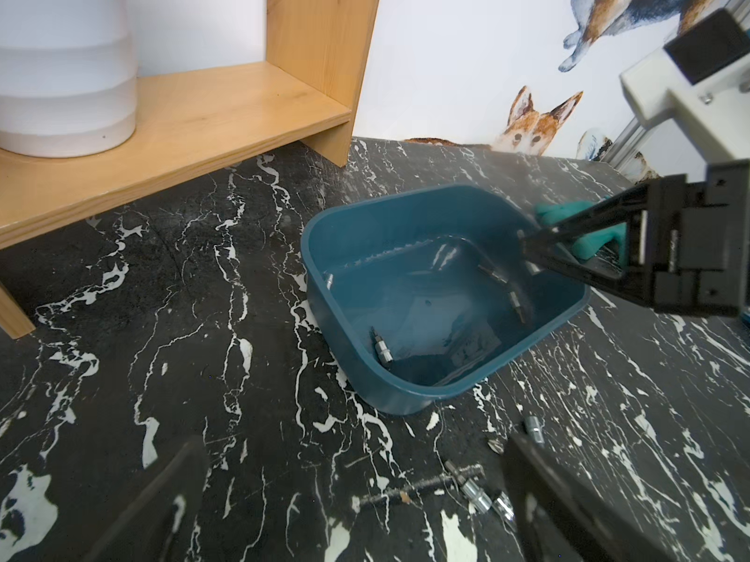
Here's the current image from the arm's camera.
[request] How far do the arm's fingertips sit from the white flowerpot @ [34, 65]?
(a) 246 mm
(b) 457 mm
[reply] (a)
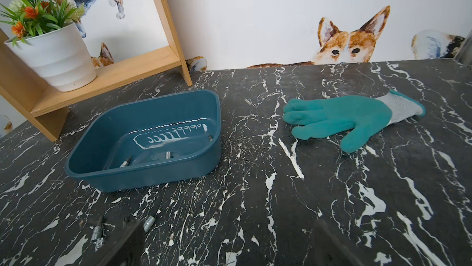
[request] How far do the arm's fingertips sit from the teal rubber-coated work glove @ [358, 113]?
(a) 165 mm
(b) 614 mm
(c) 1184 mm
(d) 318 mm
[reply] (d)
